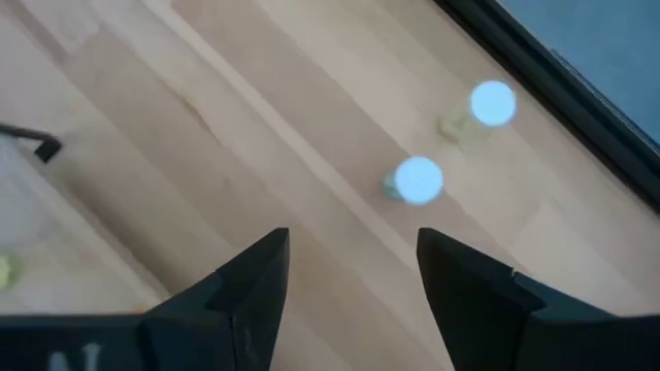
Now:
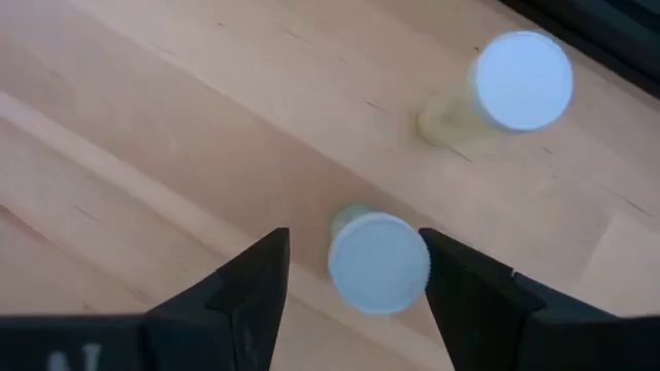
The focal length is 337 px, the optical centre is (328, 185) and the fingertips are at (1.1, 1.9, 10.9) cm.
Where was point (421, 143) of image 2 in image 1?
[442, 139]
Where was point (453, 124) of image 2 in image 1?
[460, 127]
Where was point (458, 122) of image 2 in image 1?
[463, 125]
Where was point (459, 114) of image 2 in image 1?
[463, 124]
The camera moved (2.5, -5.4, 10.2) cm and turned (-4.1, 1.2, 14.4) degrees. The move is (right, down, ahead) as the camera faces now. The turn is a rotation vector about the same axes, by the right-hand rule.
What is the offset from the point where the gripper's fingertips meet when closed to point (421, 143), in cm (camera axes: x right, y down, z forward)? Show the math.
Same point in image 1: (442, 139)
Lens distortion: small
Without the rotation = (442, 139) rotated by (4.1, -1.2, -14.4) degrees = (418, 88)
Disparity in y = 88 - 143 = -55 px
Pixels from centre = 88 - 185 = -97 px
Depth = (focal length · move down - pixels from centre · move ahead) / disparity = (337 · (-5.4) - (-97) · 10.2) / (-55) = (-1819.8 - (-989.4)) / (-55) = -830.4 / (-55) = 15.1 cm
Right of the camera = (x - centre x) · depth / focal length = (421 - 328) · 15.1 / 337 = 4.2 cm
Down from the camera = (y - centre y) · depth / focal length = (143 - 185) · 15.1 / 337 = -1.9 cm
Offset = (right, down, depth) - fingertips = (4.2, -1.9, 15.1) - (1.1, 1.9, 10.9) = (3.1, -3.8, 4.2) cm
Would closing now pinch that exact spot? no
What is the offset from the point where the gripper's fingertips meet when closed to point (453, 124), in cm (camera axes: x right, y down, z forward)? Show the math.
Same point in image 1: (460, 127)
Lens distortion: small
Without the rotation = (460, 127) rotated by (4.1, -1.2, -14.4) degrees = (433, 72)
Disparity in y = 72 - 124 = -52 px
Pixels from centre = 72 - 185 = -113 px
Depth = (focal length · move down - pixels from centre · move ahead) / disparity = (337 · (-5.4) - (-113) · 10.2) / (-52) = (-1819.8 - (-1152.6)) / (-52) = -667.2 / (-52) = 12.8 cm
Right of the camera = (x - centre x) · depth / focal length = (453 - 328) · 12.8 / 337 = 4.7 cm
Down from the camera = (y - centre y) · depth / focal length = (124 - 185) · 12.8 / 337 = -2.3 cm
Offset = (right, down, depth) - fingertips = (4.7, -2.3, 12.8) - (1.1, 1.9, 10.9) = (3.6, -4.2, 1.9) cm
Would closing now pinch that exact spot? no
